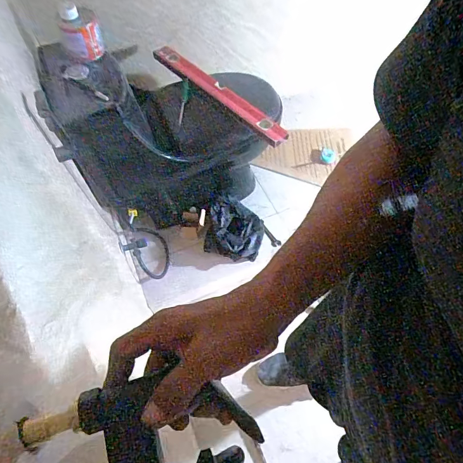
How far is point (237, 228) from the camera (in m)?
1.310
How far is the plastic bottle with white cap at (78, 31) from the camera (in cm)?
92.5
